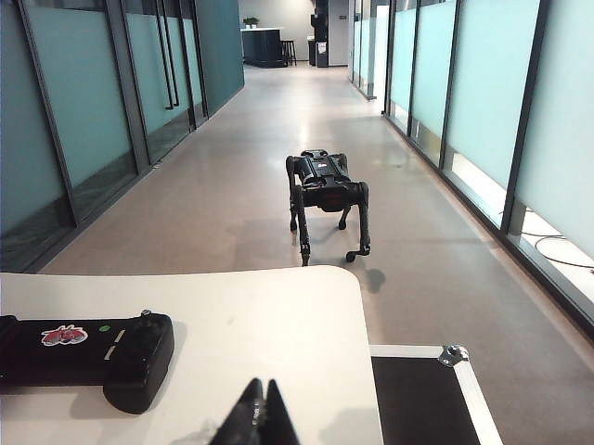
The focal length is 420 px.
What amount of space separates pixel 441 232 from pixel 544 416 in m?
1.21

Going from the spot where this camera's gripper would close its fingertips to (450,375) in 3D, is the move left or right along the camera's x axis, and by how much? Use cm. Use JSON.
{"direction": "right", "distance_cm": 24.1}

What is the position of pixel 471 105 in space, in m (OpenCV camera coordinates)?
(1.018, -0.698, 2.547)

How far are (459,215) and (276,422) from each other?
2591mm

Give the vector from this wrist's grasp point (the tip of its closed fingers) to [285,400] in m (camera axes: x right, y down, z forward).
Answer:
(-0.007, 0.130, 0.297)

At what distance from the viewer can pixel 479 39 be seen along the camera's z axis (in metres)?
2.40

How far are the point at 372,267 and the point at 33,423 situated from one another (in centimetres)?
169.2

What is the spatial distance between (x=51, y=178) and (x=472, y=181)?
2448 millimetres

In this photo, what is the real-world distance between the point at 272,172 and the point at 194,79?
76.88 inches

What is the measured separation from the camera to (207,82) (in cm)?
501.8

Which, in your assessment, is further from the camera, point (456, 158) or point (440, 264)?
point (456, 158)

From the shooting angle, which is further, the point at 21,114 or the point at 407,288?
the point at 21,114

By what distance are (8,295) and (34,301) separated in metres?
0.05

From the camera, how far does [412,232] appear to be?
7.550ft

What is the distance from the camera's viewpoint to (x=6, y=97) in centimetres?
183.3

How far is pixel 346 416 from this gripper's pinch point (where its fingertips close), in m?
0.31

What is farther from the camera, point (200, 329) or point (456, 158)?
point (456, 158)

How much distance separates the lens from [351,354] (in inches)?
17.53

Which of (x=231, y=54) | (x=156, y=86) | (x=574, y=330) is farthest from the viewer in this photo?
(x=231, y=54)

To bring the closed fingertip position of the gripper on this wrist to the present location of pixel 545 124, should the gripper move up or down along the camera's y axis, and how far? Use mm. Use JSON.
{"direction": "up", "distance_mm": 440}

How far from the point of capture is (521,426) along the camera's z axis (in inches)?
45.96

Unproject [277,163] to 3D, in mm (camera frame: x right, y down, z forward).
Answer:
(-213, -485, 3541)

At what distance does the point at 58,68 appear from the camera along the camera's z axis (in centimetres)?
222.3

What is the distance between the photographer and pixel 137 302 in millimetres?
540

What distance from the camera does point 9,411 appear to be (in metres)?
0.39

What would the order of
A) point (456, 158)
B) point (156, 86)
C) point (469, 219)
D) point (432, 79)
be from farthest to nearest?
point (156, 86), point (432, 79), point (456, 158), point (469, 219)

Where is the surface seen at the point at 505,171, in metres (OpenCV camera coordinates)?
(1.031, -0.255, 2.155)
